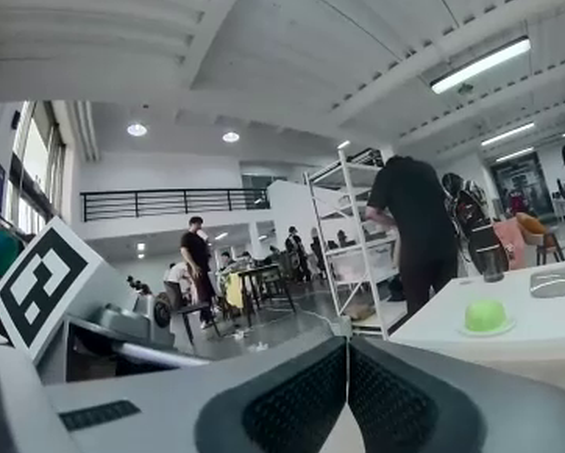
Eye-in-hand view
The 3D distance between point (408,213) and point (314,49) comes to 1.83 m.
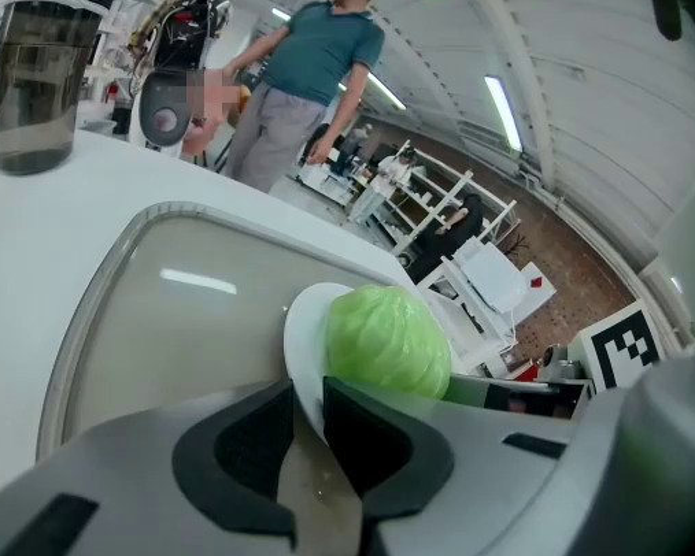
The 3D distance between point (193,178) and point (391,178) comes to 3.25 m.
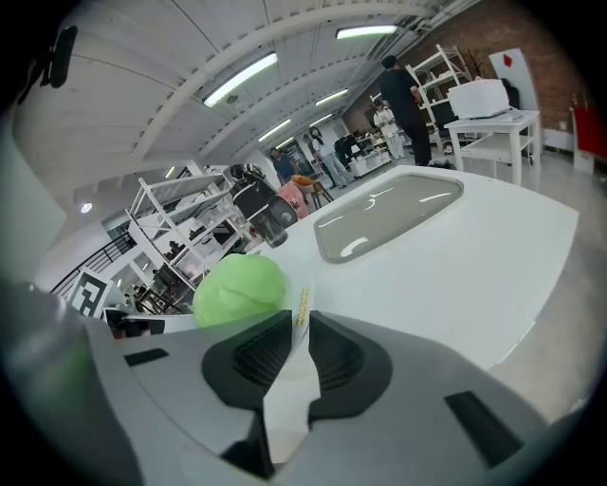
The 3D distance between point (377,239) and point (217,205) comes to 2.74 m.
